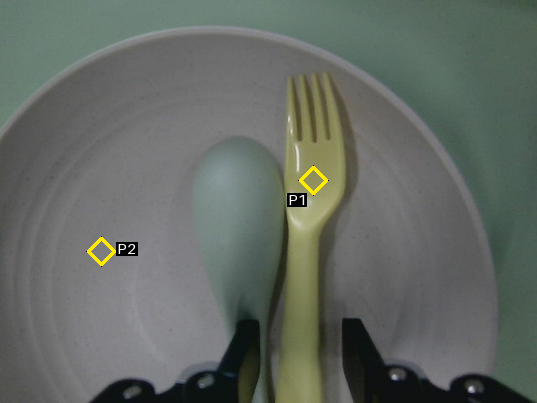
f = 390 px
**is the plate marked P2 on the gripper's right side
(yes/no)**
no

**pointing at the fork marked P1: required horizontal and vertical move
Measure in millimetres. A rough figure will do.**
4 millimetres right and 67 millimetres up, roughly.

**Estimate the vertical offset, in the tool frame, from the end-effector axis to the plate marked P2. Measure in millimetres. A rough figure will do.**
A correction of 37 millimetres up.

